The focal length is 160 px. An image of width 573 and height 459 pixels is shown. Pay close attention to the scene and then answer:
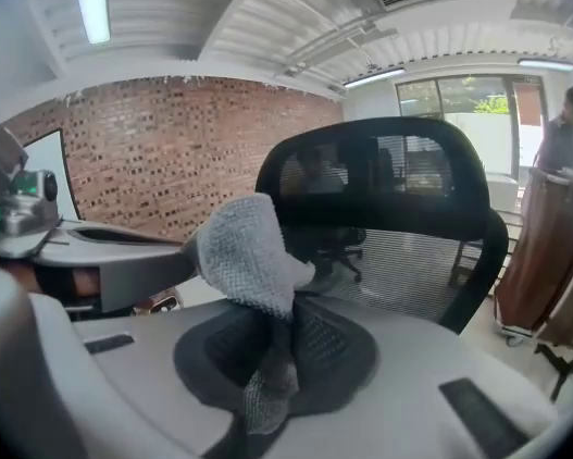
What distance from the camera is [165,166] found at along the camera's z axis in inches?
55.62

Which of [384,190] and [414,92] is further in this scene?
[414,92]

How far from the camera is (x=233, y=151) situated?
6.215 ft

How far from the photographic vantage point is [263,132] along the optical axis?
2122 mm

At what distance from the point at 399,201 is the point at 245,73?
272.7 centimetres

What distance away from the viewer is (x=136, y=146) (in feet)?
3.77

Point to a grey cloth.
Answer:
(246, 256)

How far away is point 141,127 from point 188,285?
1.82m

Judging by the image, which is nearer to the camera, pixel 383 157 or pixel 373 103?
pixel 383 157

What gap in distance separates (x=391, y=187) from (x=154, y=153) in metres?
2.01

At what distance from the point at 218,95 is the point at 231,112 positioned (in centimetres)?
28.2

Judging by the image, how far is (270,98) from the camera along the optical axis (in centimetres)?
205.6

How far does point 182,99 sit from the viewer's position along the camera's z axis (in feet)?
4.24

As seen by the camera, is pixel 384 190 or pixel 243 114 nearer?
pixel 384 190

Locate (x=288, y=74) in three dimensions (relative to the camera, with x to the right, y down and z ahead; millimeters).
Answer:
(66, -2680, 2117)

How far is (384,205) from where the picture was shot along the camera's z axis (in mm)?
211

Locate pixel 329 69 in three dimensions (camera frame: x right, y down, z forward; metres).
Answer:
(0.901, -3.093, 2.267)

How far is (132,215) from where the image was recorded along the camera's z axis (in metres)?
1.30
